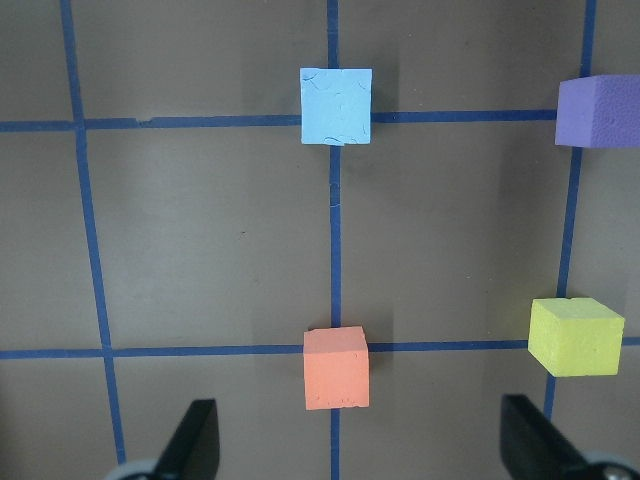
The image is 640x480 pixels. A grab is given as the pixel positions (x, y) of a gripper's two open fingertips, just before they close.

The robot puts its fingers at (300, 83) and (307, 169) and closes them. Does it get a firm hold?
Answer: No

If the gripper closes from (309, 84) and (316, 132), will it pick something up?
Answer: No

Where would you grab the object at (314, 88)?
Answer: [[290, 108], [379, 109]]

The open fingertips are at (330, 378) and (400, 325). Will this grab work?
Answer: No

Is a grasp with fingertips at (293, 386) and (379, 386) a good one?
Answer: Yes

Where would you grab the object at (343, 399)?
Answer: [[295, 366], [376, 363]]

